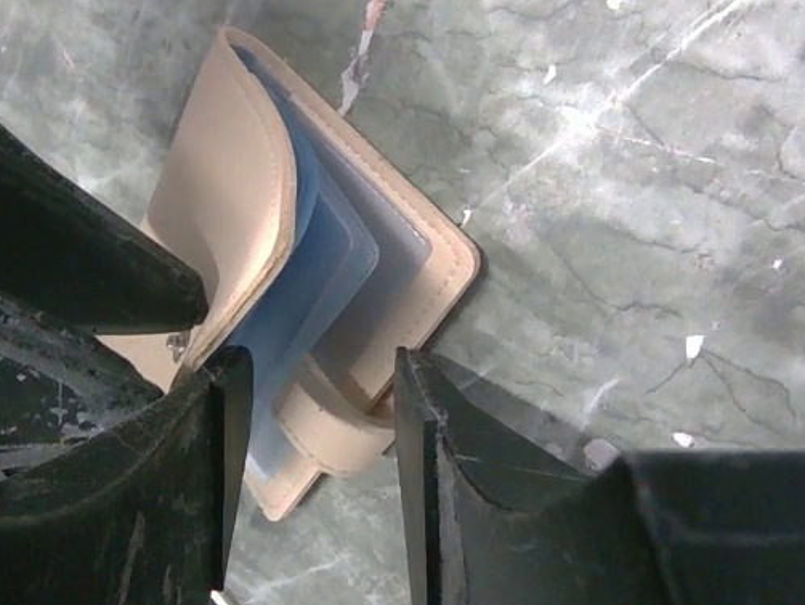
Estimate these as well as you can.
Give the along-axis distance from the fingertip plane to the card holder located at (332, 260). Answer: Still 2.2 centimetres.
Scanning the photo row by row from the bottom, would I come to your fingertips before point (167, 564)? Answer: No.
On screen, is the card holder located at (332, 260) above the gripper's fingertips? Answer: Yes.
